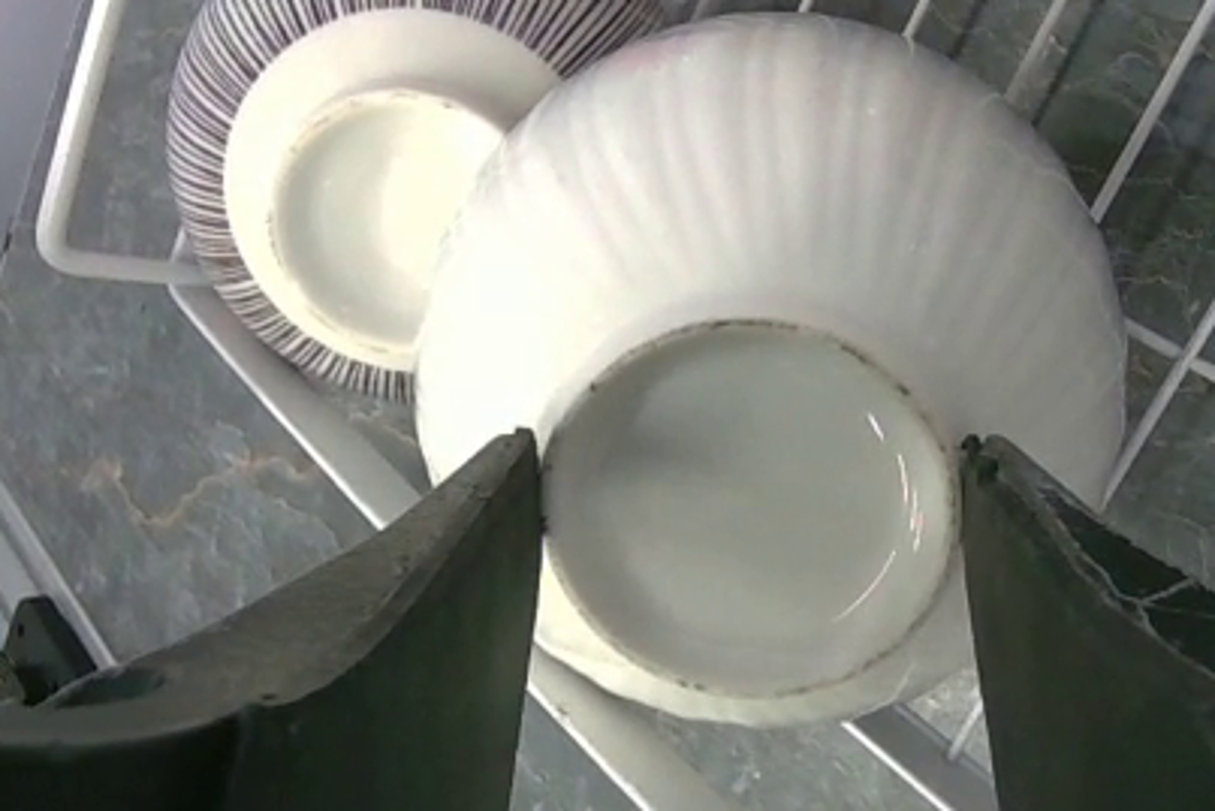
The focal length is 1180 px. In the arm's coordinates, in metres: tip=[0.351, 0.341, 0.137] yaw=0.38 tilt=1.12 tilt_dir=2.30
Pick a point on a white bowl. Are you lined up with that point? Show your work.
White bowl: pixel (773, 260)
Spot straight below the gripper: (753, 474)
Gap right in the picture: about 0.005 m
Gap up in the picture: about 0.027 m
Picture right, in the arm's axes = (cos(yaw), sin(yaw)) = (cos(0.38), sin(0.38)) = (0.929, 0.371)
Picture up, in the arm's axes = (-sin(yaw), cos(yaw)) = (-0.371, 0.929)
Move = gap right * picture right + gap up * picture up = 0.005 * (0.929, 0.371) + 0.027 * (-0.371, 0.929) = (-0.005, 0.027) m
New position = tip + move = (0.351, 0.341) + (-0.005, 0.027) = (0.346, 0.368) m
Distance to move = sqrt((-0.005)^2 + 0.027^2) = 0.027 m
Lined up (within 0.02 m)? 0.027 >= 0.02, so no
